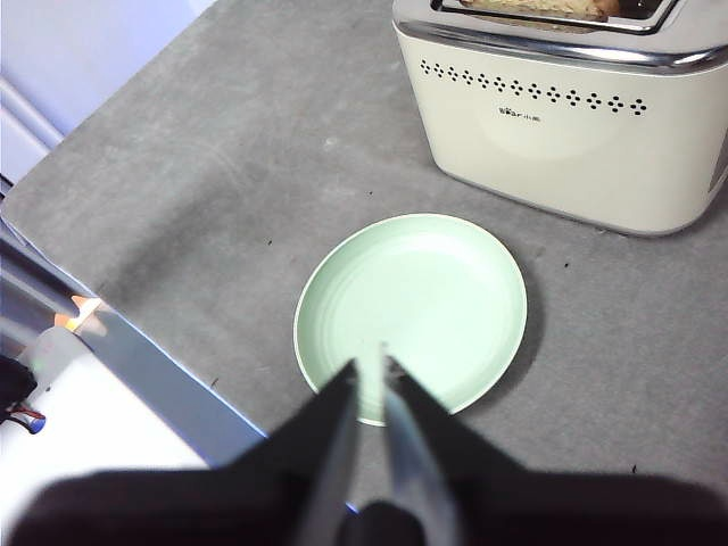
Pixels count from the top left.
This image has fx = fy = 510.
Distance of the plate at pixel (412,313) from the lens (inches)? 17.4in
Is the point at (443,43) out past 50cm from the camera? no
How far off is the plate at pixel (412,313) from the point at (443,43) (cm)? 21.3cm
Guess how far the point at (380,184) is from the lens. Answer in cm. 54.8cm
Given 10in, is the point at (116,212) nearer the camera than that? no
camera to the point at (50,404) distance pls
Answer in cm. 51.7cm
